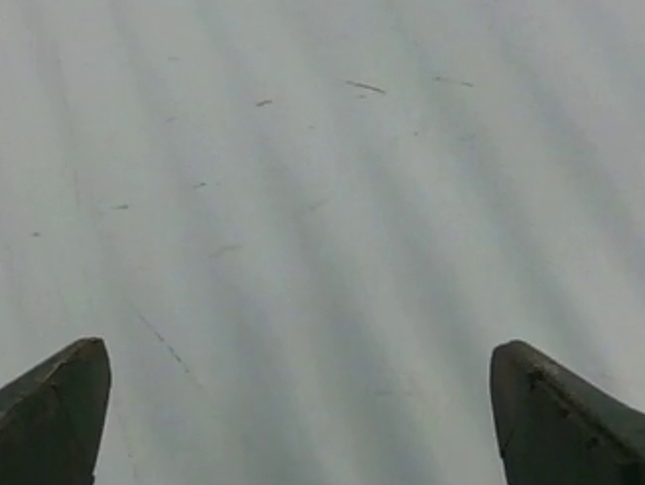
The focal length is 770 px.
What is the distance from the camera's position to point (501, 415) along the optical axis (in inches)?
5.54

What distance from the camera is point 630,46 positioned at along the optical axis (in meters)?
0.263

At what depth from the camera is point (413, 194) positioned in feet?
0.819

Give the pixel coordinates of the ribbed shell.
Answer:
(324, 125)

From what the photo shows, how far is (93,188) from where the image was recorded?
0.855ft

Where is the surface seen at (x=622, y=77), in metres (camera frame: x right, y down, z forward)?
(0.099, -0.054, 0.259)

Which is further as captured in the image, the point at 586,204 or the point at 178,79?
the point at 178,79

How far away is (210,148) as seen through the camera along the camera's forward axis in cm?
26.3

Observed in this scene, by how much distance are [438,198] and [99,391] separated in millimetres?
138

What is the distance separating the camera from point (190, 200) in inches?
10.07

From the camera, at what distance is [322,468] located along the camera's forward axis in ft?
0.721

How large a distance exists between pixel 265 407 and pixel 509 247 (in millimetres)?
89

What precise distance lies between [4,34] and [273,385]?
0.569 ft

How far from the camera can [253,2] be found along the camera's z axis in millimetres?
285

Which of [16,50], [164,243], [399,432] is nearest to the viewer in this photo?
[399,432]

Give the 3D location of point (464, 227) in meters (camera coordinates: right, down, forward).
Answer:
(0.044, -0.004, 0.244)

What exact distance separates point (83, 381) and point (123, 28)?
188 mm
